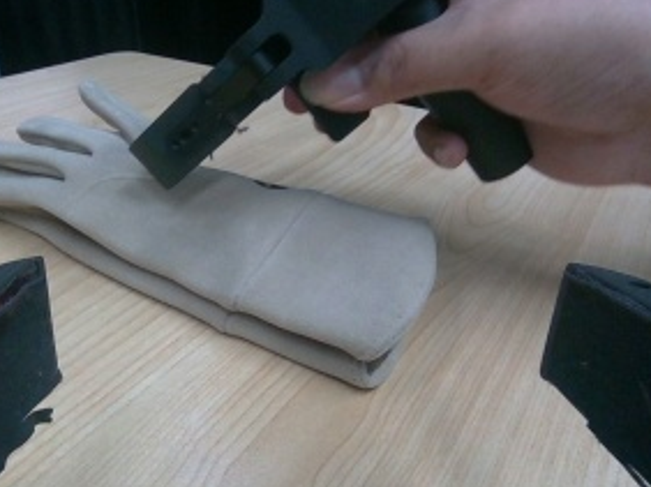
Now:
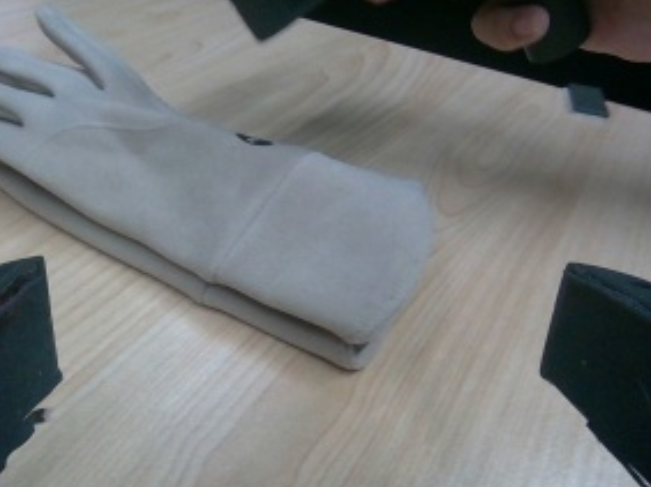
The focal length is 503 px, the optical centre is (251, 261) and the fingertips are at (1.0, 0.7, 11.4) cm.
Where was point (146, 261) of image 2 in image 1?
[173, 296]
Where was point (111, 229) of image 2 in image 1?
[141, 267]
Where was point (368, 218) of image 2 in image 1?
[375, 248]
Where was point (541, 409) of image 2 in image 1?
[553, 425]
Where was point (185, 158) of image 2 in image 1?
[208, 201]
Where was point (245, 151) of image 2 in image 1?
[263, 194]
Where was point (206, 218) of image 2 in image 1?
[227, 252]
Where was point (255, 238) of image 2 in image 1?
[271, 269]
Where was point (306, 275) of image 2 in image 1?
[319, 299]
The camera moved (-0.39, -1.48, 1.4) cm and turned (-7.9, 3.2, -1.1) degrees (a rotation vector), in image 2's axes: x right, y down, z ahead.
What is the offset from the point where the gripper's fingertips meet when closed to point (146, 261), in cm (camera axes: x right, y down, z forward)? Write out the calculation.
Same point in image 1: (173, 296)
Lens distortion: small
Without the rotation = (173, 296) rotated by (7.9, -3.2, 1.1) degrees = (144, 225)
Shift in y = 225 - 261 = -36 px
Pixels from centre = 225 - 261 = -36 px
Depth = (focal length × move down - pixels from centre × move ahead) / shift = (503 × (-1.48) - (-36) × 1.4) / (-36) = (-744.44 - (-50.4)) / (-36) = -694.04 / (-36) = 19.3 cm
Right of the camera = (x - centre x) × depth / focal length = (146 - 251) × 19.3 / 503 = -4.0 cm
Down from the camera = (y - centre y) × depth / focal length = (261 - 261) × 19.3 / 503 = 0.0 cm
Offset = (right, down, depth) - fingertips = (-4.0, 0.0, 19.3) - (1.0, 0.7, 11.4) = (-5.0, -0.7, 7.9) cm
Between the fingers? no
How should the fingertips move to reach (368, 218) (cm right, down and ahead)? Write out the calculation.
Same point in image 1: (375, 248)
Lens distortion: small
Without the rotation = (375, 248) rotated by (7.9, -3.2, 1.1) degrees = (348, 181)
Shift in y = 181 - 218 = -37 px
Pixels from centre = 181 - 261 = -80 px
Depth = (focal length × move down - pixels from centre × move ahead) / shift = (503 × (-1.48) - (-80) × 1.4) / (-37) = (-744.44 - (-112)) / (-37) = -632.44 / (-37) = 17.1 cm
Right of the camera = (x - centre x) × depth / focal length = (368 - 251) × 17.1 / 503 = 4.0 cm
Down from the camera = (y - centre y) × depth / focal length = (218 - 261) × 17.1 / 503 = -1.5 cm
Offset = (right, down, depth) - fingertips = (4.0, -1.5, 17.1) - (1.0, 0.7, 11.4) = (3.0, -2.2, 5.7) cm
Between the fingers? no
